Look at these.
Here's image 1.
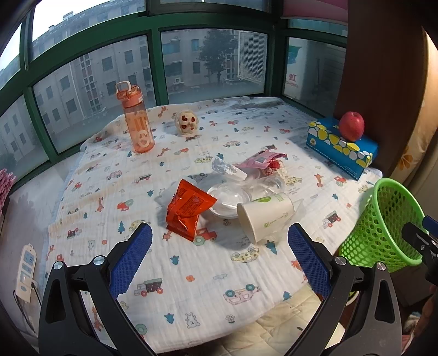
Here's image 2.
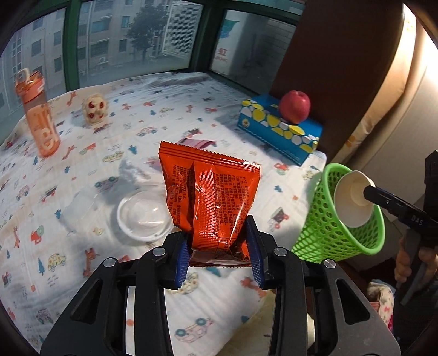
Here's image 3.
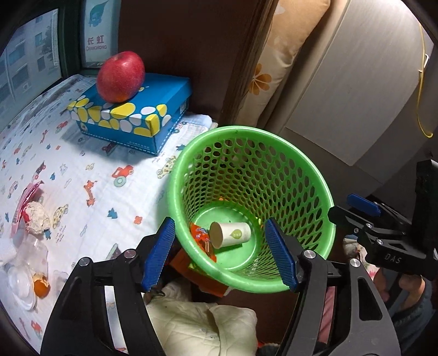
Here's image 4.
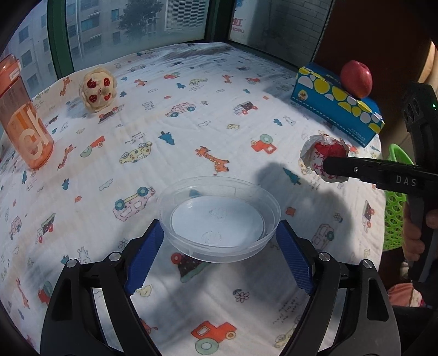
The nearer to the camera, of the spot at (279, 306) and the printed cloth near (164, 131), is the spot at (279, 306).
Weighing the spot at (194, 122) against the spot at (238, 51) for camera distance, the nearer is the spot at (194, 122).
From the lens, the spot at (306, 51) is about 750 mm away.
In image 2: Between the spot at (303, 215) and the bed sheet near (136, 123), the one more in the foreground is the spot at (303, 215).
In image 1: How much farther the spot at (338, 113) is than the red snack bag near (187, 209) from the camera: 185 mm.
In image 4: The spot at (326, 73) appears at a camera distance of 300 mm.
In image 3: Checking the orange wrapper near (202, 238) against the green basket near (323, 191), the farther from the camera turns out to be the orange wrapper.
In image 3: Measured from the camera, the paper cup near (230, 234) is 357 mm away.
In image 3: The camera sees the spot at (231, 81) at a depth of 296 mm.
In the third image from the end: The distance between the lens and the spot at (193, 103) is 521 mm.
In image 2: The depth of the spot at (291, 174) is 386 mm.
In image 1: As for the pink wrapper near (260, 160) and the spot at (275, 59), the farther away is the spot at (275, 59).
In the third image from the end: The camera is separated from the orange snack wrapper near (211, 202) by 101 mm.
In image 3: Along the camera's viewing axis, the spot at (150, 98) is 238 mm out.
